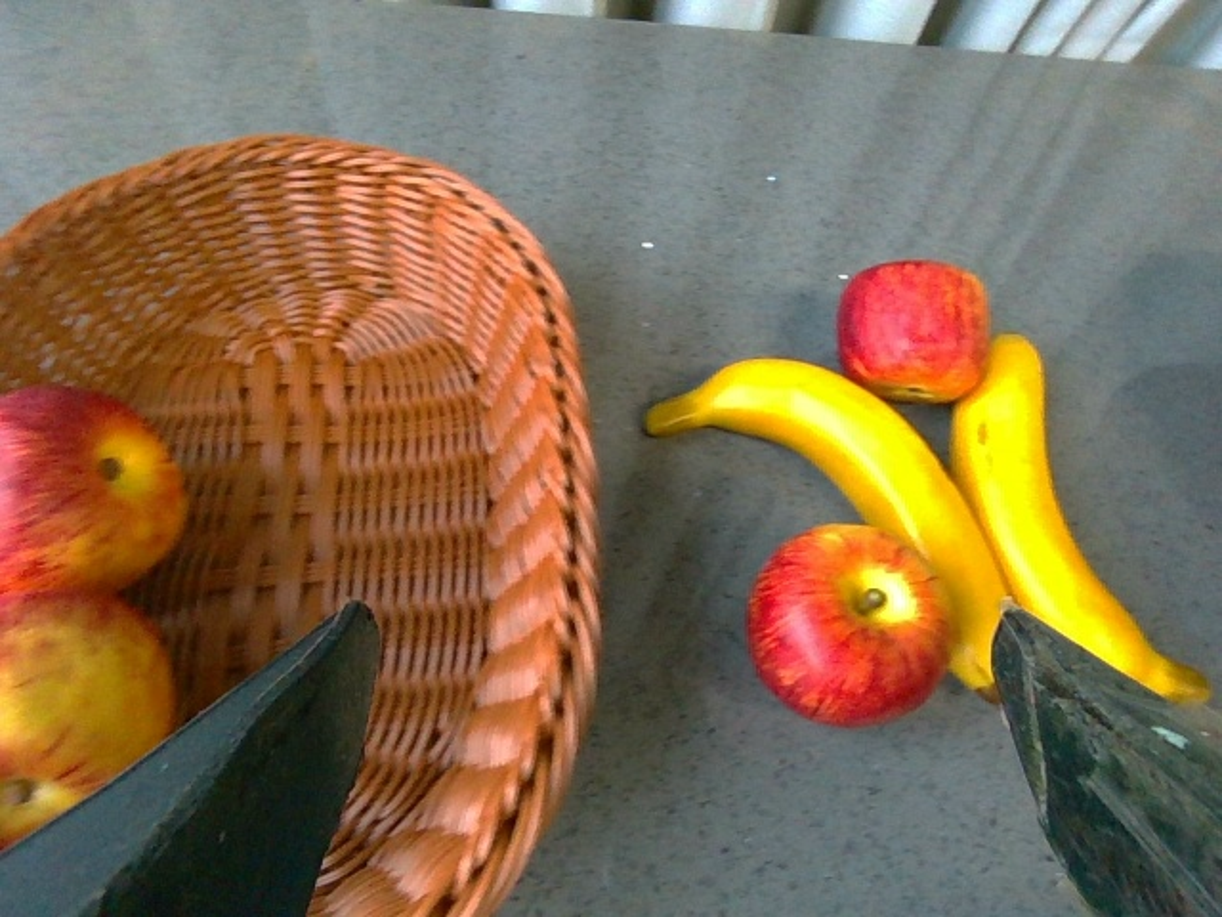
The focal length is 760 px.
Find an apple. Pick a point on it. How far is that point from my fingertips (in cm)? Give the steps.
Where the fingertips would meet: at (675, 629), depth ≈ 10.2 cm
Apple: at (846, 606), depth ≈ 25.6 cm
Forward = object depth - fingertip depth = 25.6 - 10.2 = 15.4 cm
Right of the fingertips ≈ 7.1 cm
Down from the fingertips ≈ 2.5 cm
Total distance = √(forward² + right² + down²) = √(15.4² + 7.1² + 2.5²) = 17.1 cm
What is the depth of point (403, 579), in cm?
28.5
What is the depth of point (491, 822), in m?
0.197
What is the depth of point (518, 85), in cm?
49.3
